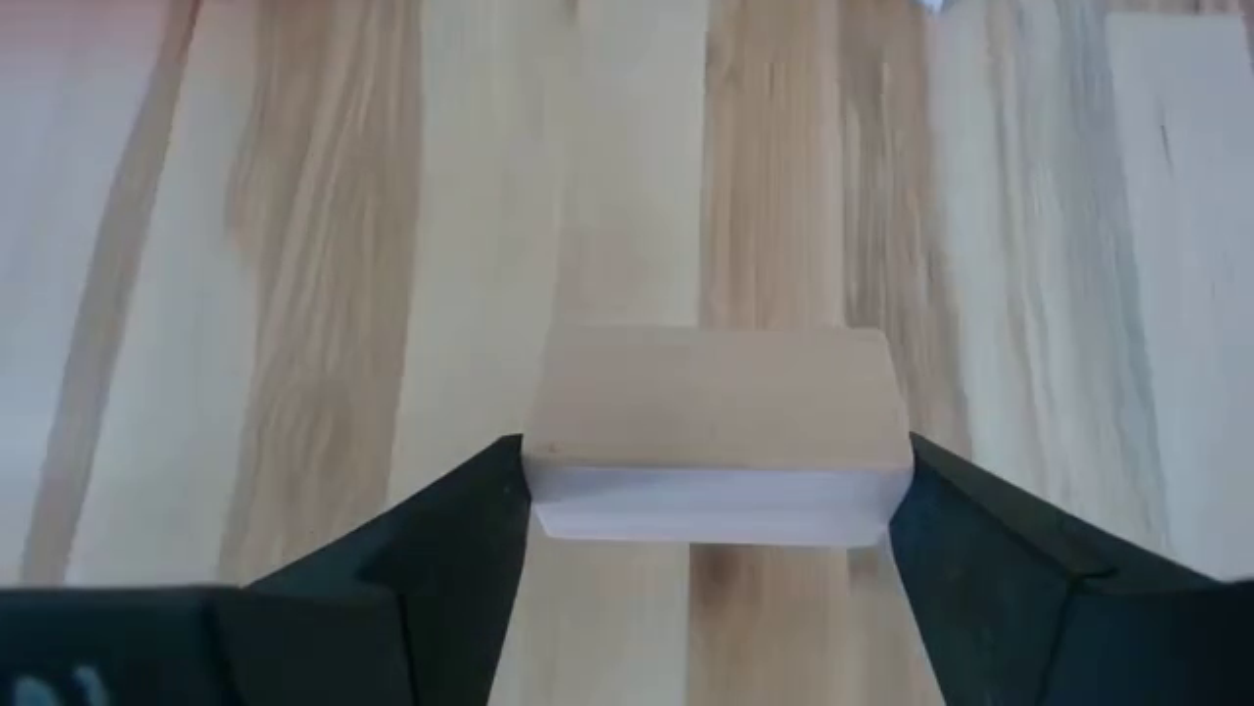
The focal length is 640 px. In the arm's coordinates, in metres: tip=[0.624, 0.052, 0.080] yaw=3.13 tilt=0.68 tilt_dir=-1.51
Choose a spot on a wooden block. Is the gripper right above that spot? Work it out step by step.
Wooden block: pixel (716, 432)
Where the gripper would land: (694, 464)
Offset right in the image ≈ 0.003 m
Offset up in the image ≈ 0.004 m
Image right, in the arm's axes = (cos(yaw), sin(yaw)) = (cos(3.13), sin(3.13)) = (-1.000, 0.012)
Image up, in the arm's axes = (-sin(yaw), cos(yaw)) = (-0.012, -1.000)
Move = offset right · image right + offset up · image up = 0.003 · (-1.000, 0.012) + 0.004 · (-0.012, -1.000) = (-0.003, -0.004) m
Target = tip + move = (0.624, 0.052) + (-0.003, -0.004) = (0.621, 0.048) m
Length of the move = √((-0.003)² + (-0.004)²) = 0.005 m
Lined up (within 0.02 m)? 0.005 < 0.02, so yes
